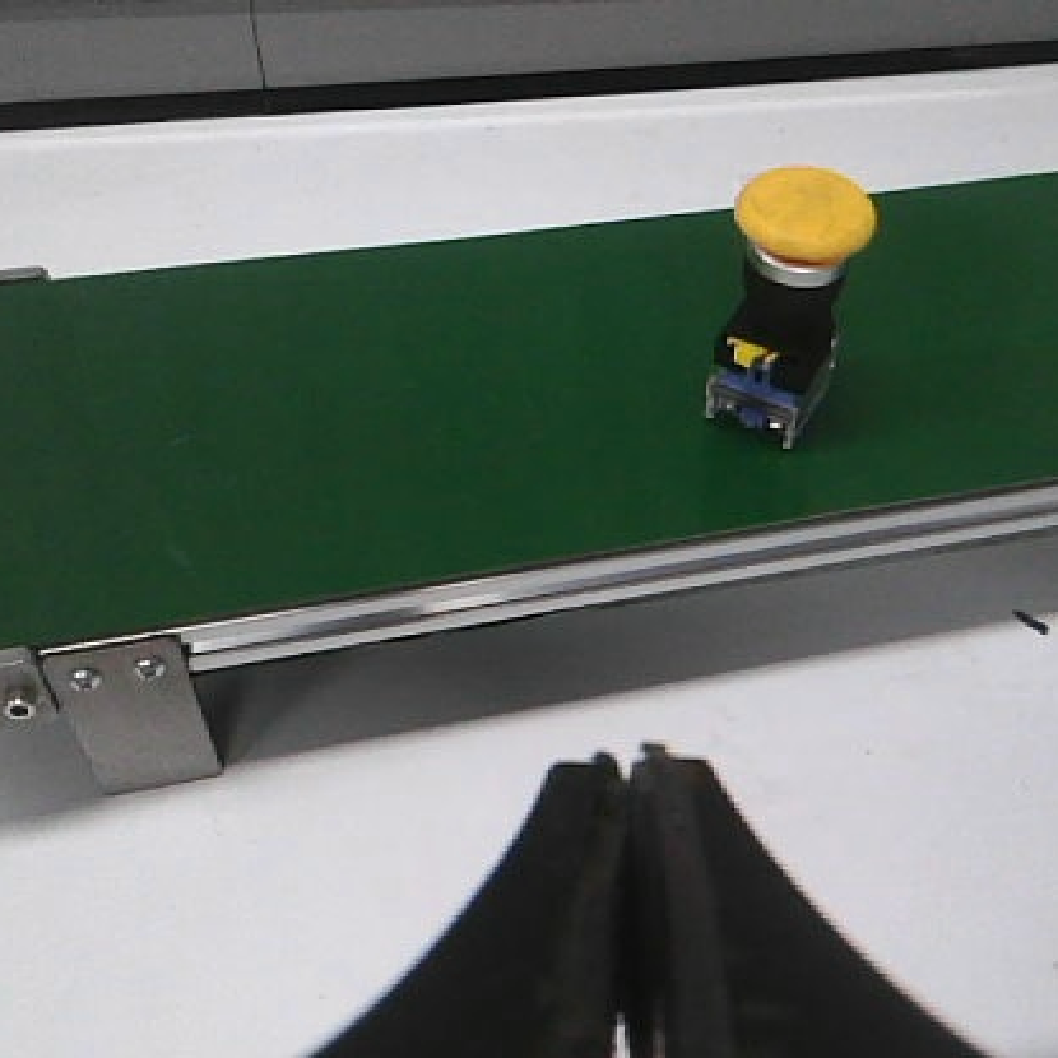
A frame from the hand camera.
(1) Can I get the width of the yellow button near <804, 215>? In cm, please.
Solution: 3.7
